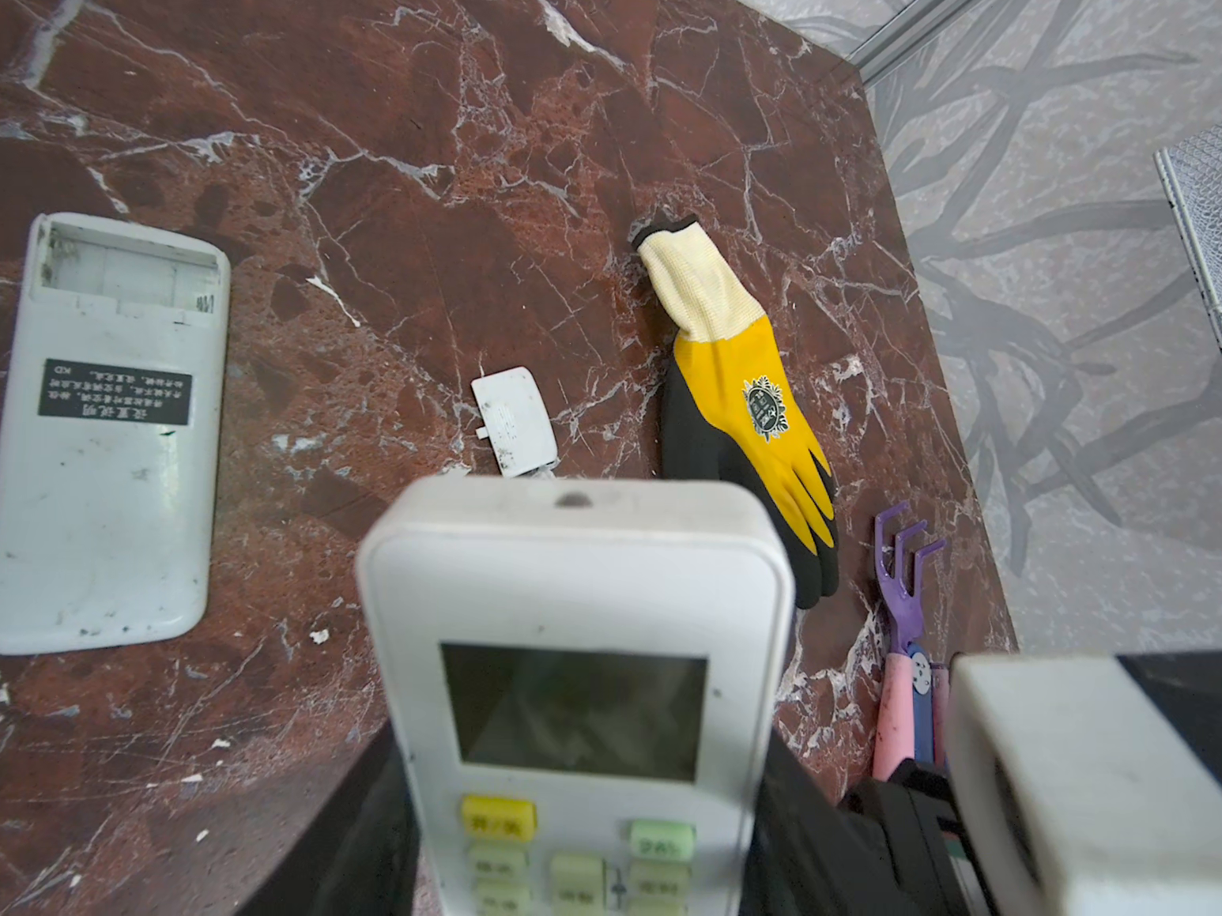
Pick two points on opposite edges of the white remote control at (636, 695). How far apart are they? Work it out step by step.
Physical size ~ 5.4 cm
Opposite edges: (385, 695), (775, 695)
Apparent size = 775 - 385 = 390 px
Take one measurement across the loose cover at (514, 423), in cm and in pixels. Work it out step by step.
Physical size ~ 3.7 cm
Opposite edges: (478, 435), (547, 414)
Apparent size = sqrt((547 - 478)**2 + (435 - 414)**2) = 72 px
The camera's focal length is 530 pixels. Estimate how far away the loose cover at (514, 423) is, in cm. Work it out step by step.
Depth = focal length * physical size / apparent size = 530 * 3.7 / 72 = 27.2 cm
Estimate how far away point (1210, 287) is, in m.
0.38
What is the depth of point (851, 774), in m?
0.36
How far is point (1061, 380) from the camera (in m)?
0.54
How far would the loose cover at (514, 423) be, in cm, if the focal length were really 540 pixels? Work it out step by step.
Depth = focal length * physical size / apparent size = 540 * 3.7 / 72 = 27.8 cm
